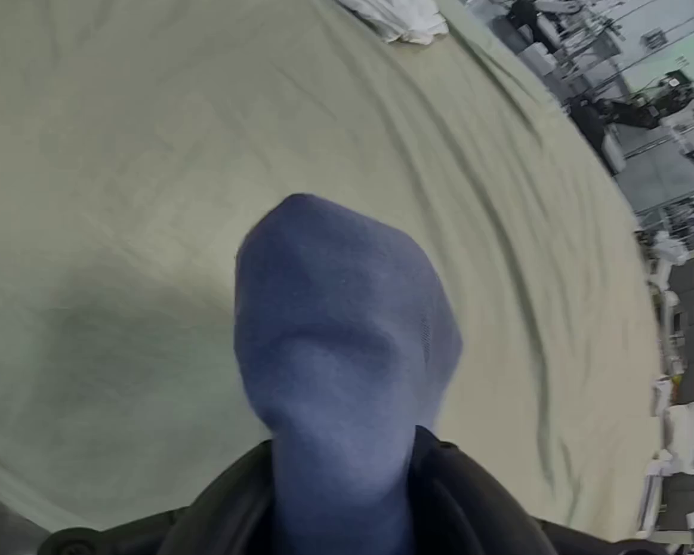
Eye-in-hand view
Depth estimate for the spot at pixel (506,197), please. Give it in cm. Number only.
40.5
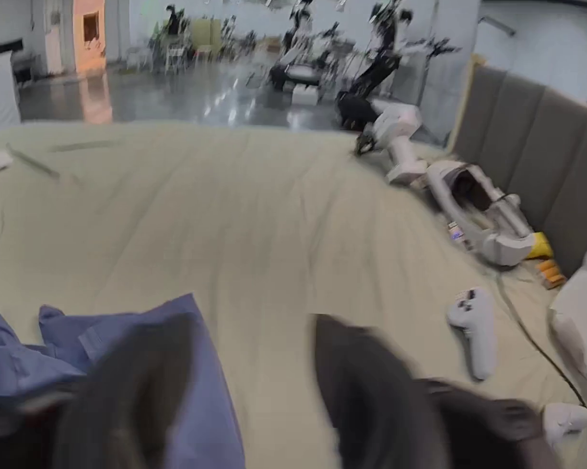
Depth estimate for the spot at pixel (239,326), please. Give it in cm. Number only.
28.7
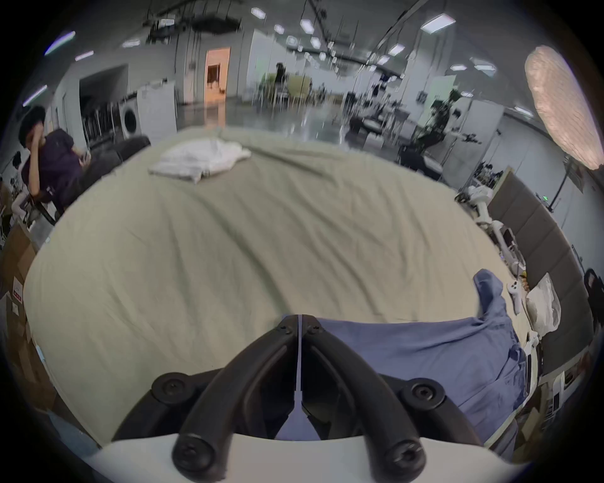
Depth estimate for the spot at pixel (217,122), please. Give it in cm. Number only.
267.7
